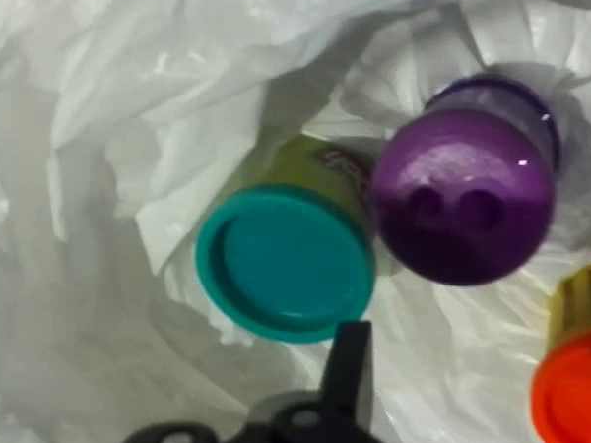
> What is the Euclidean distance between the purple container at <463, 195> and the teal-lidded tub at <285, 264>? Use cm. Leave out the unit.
6.2
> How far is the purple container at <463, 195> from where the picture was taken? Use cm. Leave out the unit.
16.7
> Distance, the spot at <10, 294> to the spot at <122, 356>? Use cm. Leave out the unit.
6.4
